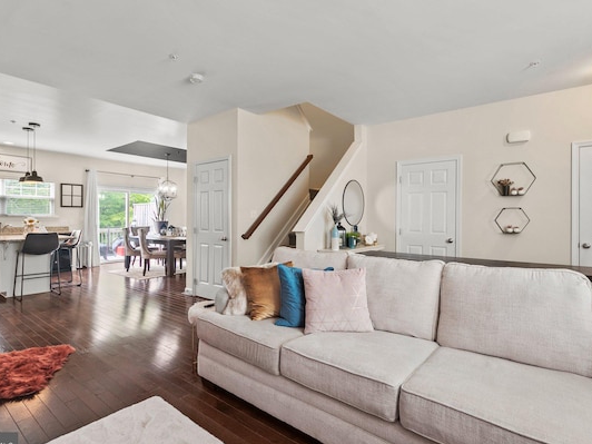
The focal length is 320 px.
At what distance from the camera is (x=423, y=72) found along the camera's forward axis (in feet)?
11.0

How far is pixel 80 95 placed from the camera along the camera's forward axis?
4.00 meters

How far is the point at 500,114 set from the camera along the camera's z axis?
4.19 meters

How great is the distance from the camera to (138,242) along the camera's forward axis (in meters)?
7.07

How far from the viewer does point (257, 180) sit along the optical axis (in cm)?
472

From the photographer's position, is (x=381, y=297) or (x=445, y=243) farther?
(x=445, y=243)

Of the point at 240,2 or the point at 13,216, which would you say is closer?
the point at 240,2

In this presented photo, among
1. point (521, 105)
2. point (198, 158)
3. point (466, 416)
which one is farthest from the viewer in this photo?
point (198, 158)

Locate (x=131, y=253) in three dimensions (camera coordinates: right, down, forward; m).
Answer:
(-3.52, 0.67, 6.96)

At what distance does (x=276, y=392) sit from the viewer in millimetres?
1904

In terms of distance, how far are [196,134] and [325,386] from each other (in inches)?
174

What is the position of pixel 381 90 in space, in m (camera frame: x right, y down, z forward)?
(1.01, -1.57, 3.84)

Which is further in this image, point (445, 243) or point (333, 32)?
point (445, 243)

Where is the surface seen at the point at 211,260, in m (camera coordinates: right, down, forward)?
(-1.23, 0.57, 4.75)

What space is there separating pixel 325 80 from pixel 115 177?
23.3 feet

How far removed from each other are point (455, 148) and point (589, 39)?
190 cm

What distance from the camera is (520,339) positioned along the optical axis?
1.67m

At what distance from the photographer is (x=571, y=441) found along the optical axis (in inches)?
42.7

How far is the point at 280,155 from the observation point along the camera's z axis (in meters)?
5.15

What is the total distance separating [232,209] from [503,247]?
11.9 ft

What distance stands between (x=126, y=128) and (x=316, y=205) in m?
3.79

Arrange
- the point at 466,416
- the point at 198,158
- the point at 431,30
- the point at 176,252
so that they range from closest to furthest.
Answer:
the point at 466,416, the point at 431,30, the point at 198,158, the point at 176,252

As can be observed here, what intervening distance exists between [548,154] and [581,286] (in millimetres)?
2981
